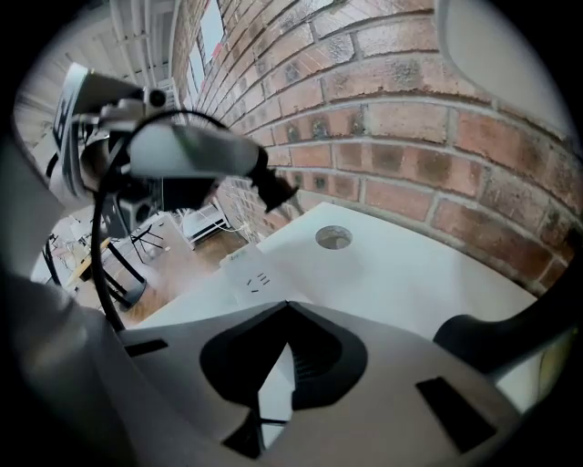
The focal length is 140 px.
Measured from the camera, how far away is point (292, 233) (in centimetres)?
23.9

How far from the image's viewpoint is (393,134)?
13.8cm

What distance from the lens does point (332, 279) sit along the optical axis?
0.15 m

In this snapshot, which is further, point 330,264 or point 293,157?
point 293,157

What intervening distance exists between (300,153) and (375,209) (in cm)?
20.2

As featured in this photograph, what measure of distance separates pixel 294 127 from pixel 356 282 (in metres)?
0.31

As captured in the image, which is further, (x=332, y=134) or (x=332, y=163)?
(x=332, y=163)

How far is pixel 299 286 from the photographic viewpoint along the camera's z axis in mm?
155

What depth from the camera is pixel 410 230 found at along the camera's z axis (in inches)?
7.27

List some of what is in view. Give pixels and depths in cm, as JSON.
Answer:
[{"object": "white power strip", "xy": [246, 274], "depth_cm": 14.6}]

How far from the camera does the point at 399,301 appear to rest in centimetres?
11.1

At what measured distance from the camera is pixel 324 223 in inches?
9.64

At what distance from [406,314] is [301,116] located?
0.35 m

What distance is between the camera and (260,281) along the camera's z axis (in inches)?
5.31

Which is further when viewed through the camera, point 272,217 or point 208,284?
point 272,217

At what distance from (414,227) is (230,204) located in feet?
3.90

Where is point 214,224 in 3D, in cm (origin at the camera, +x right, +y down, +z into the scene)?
(-100.2, -9.3, 167.8)

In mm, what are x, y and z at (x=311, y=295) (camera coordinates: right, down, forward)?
(24, 70, 143)
